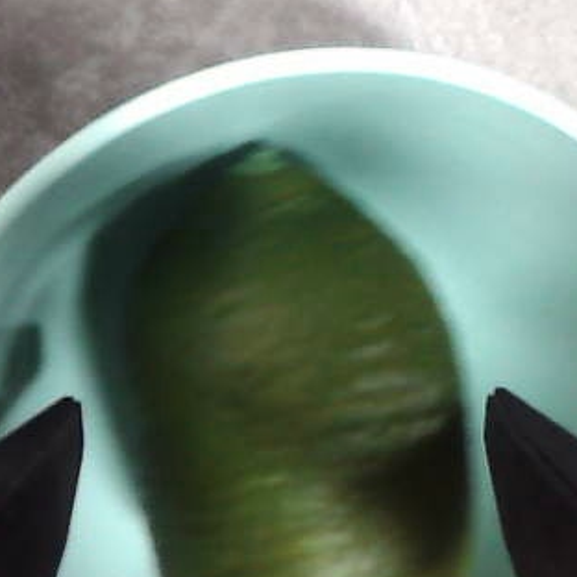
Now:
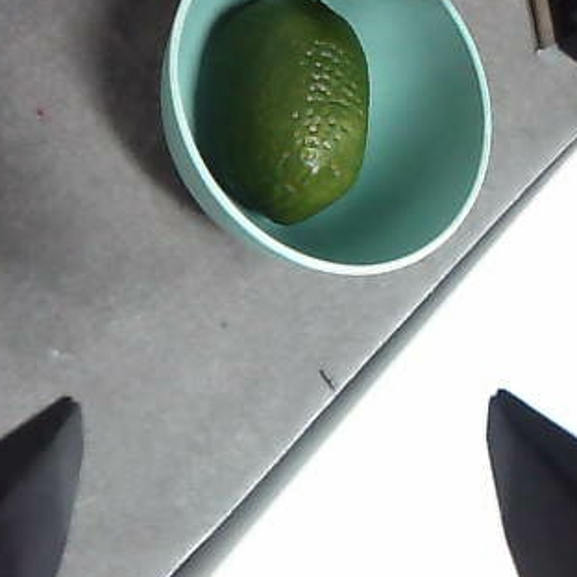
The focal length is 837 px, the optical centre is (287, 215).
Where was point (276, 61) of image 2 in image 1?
[194, 415]
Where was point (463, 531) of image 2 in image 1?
out of view
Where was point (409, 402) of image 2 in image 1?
out of view
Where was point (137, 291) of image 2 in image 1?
out of view
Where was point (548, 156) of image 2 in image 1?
out of view
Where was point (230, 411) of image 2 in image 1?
out of view
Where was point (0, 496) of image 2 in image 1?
on the gripper
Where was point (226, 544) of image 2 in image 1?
out of view
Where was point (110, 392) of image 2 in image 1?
out of view
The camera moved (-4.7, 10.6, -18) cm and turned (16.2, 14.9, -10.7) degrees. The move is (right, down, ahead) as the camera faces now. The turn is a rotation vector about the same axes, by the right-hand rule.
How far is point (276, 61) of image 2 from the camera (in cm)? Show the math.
Same point in image 1: (194, 415)
Lens distortion: small
With the camera's turn undone = (194, 415) rotated by (-16.2, -14.9, 10.7) degrees = (-134, 670)
Disparity in y = 670 - 61 = 609 px
Pixels from centre = 670 - 215 = 455 px
Depth = (focal length * move down - pixels from centre * move ahead) / disparity = (837 * 10.6 - 455 * (-18)) / 609 = (8872.2 - (-8190)) / 609 = 17062.2 / 609 = 28.0 cm
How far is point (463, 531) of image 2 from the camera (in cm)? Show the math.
Same point in image 1: out of view, so can't triangulate
Depth ~ 33.0 cm
